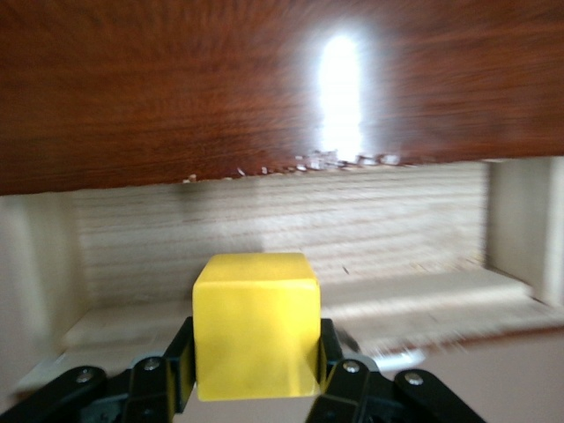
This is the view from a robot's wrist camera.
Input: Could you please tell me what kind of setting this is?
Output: An open, pale wooden compartment
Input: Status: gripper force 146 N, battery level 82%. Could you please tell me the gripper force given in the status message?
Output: The gripper force is 146 N.
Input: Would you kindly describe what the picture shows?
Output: A black gripper holds a yellow block in front of an open pale wooden compartment, beneath a shiny reddish-brown wooden panel with a chipped edge.
Input: So how far away from us is the block @ column 256, row 322 in this picture?
Output: about 13.5 cm
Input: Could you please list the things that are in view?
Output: I can see a yellow block, black gripper fingers with screws, a glossy reddish-brown wooden panel and a pale wooden compartment.
Input: Of the point @ column 221, row 79 and the point @ column 265, row 229, which lies nearer to the camera?
Output: the point @ column 221, row 79
